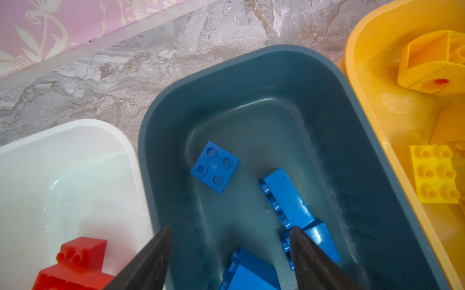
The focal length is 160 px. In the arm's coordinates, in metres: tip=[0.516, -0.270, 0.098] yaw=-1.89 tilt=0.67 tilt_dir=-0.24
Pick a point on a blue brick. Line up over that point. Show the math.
Blue brick: pixel (294, 214)
Spot straight below the gripper: (233, 210)
Gap right in the picture ≈ 0.052 m
Gap up in the picture ≈ 0.002 m
Picture right, in the arm's axes = (cos(yaw), sin(yaw)) = (cos(-1.89), sin(-1.89)) = (-0.314, -0.949)
Picture up, in the arm's axes = (-sin(yaw), cos(yaw)) = (0.949, -0.314)
Move = gap right × picture right + gap up × picture up = 0.052 × (-0.314, -0.949) + 0.002 × (0.949, -0.314) = (-0.014, -0.050) m
New position = tip + move = (0.516, -0.270) + (-0.014, -0.050) = (0.502, -0.320) m
Distance to move = √((-0.014)² + (-0.050)²) = 0.052 m
Lined up before the move (within 0.02 m)? 0.052 ≥ 0.02, so no
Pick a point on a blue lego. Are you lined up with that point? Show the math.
Blue lego: pixel (215, 165)
Spot straight below the gripper: (233, 210)
Gap right in the picture ≈ -0.013 m
Gap up in the picture ≈ 0.041 m
Picture right, in the arm's axes = (cos(yaw), sin(yaw)) = (cos(-1.89), sin(-1.89)) = (-0.314, -0.949)
Picture up, in the arm's axes = (-sin(yaw), cos(yaw)) = (0.949, -0.314)
Move = gap right × picture right + gap up × picture up = -0.013 × (-0.314, -0.949) + 0.041 × (0.949, -0.314) = (0.043, -0.001) m
New position = tip + move = (0.516, -0.270) + (0.043, -0.001) = (0.559, -0.271) m
Distance to move = √(0.043² + (-0.001)²) = 0.043 m
Lined up (within 0.02 m)? 0.043 ≥ 0.02, so no
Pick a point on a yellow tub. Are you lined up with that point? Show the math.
Yellow tub: pixel (402, 111)
Spot straight below the gripper: (233, 210)
Gap right in the picture ≈ 0.180 m
Gap up in the picture ≈ 0.094 m
Picture right, in the arm's axes = (cos(yaw), sin(yaw)) = (cos(-1.89), sin(-1.89)) = (-0.314, -0.949)
Picture up, in the arm's axes = (-sin(yaw), cos(yaw)) = (0.949, -0.314)
Move = gap right × picture right + gap up × picture up = 0.180 × (-0.314, -0.949) + 0.094 × (0.949, -0.314) = (0.033, -0.200) m
New position = tip + move = (0.516, -0.270) + (0.033, -0.200) = (0.549, -0.470) m
Distance to move = √(0.033² + (-0.200)²) = 0.203 m
Lined up (within 0.02 m)? 0.203 ≥ 0.02, so no
